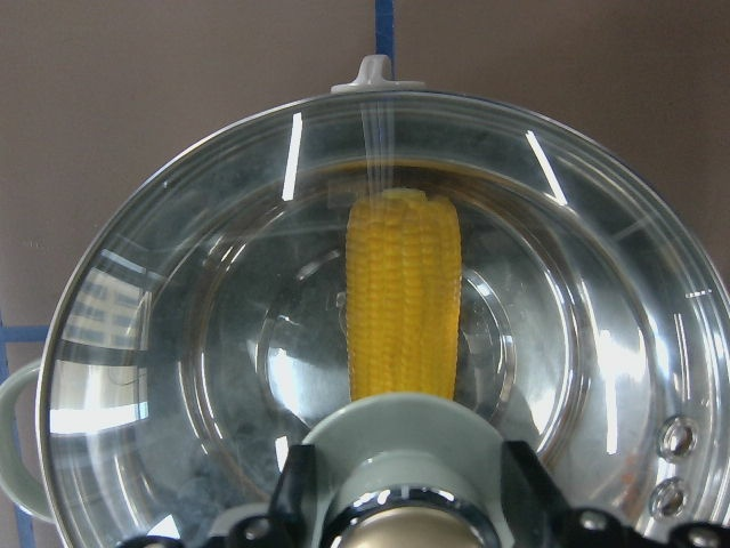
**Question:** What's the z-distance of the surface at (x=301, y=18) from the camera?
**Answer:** 11.4 inches

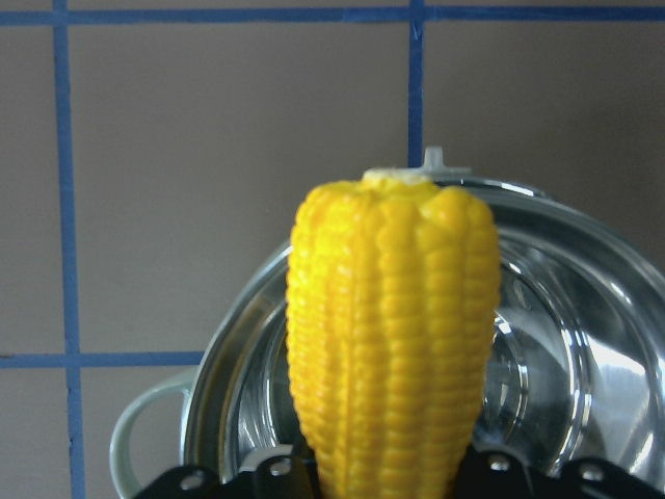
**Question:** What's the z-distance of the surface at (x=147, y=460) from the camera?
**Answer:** 13.7 inches

